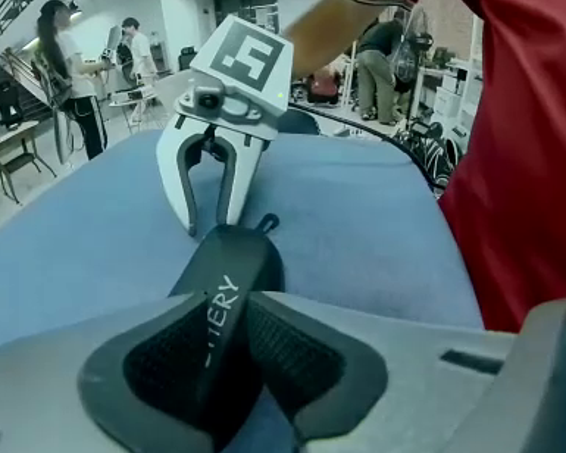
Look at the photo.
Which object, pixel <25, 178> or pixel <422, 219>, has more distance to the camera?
pixel <25, 178>
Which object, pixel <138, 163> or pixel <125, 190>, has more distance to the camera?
pixel <138, 163>
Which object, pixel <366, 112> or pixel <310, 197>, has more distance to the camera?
pixel <366, 112>
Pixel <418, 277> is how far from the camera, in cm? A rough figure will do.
roughly 21 centimeters
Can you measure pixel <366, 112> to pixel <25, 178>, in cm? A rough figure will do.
roughly 473 centimeters
